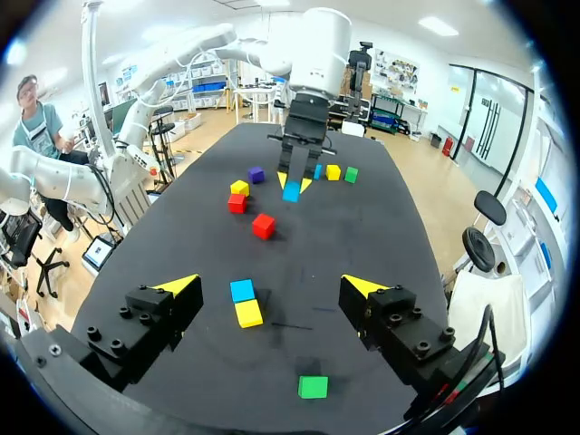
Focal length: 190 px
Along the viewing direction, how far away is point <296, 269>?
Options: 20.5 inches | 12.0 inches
12.0 inches
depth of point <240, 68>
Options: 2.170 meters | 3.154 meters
3.154 meters
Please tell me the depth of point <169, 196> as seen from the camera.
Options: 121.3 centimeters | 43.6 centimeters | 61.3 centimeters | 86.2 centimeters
43.6 centimeters
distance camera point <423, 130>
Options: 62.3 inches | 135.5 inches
135.5 inches
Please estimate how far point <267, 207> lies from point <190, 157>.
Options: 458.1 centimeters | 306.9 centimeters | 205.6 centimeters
205.6 centimeters
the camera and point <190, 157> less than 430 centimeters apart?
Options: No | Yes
Yes
